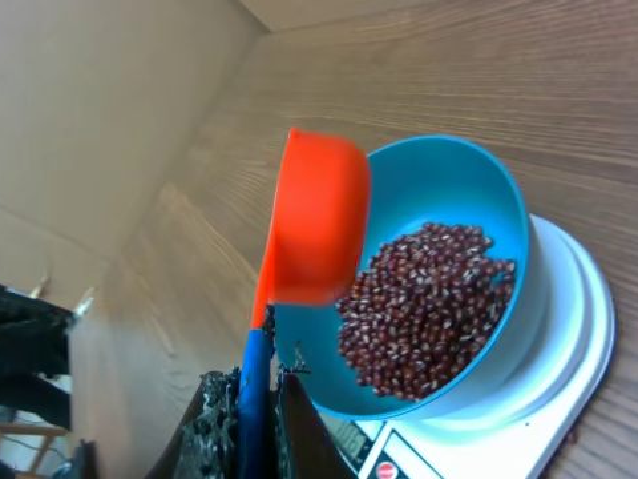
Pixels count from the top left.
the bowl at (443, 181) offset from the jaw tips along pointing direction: 7.7 inches
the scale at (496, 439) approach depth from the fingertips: 3.6 inches
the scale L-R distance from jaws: right: 4.8 inches
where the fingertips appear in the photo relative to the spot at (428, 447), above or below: above
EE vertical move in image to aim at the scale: down
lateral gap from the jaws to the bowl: right: 4.4 inches
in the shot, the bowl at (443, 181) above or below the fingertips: above
